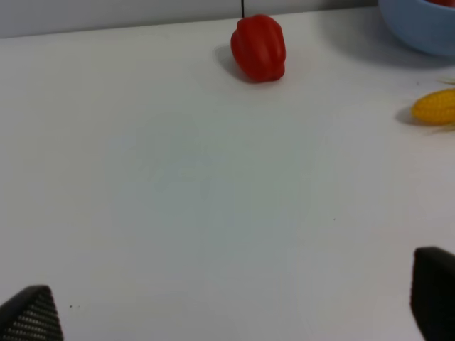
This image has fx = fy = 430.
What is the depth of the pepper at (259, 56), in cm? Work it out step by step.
Real size ≈ 8.3 cm
Edges: (252, 16), (264, 81)
Size in pixels = √((264 - 252)² + (81 - 16)²) = 66 px
Distance from the camera = focal length · real size / size in pixels = 430 · 8.3 / 66 = 54.1 cm
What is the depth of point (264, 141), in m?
0.490
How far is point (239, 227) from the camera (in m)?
0.414
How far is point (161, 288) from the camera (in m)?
0.377
